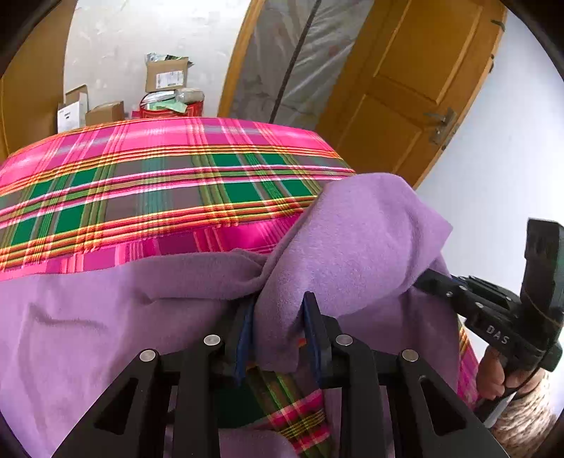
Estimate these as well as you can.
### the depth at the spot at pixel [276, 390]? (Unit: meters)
about 0.127 m

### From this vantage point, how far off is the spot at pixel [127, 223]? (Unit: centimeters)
about 17.1 cm

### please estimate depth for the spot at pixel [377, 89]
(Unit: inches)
about 37.7 in

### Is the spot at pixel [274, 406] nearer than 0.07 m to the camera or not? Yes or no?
no

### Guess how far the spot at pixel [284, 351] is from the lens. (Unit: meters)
about 0.115 m

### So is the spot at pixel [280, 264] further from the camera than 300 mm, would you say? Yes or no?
no

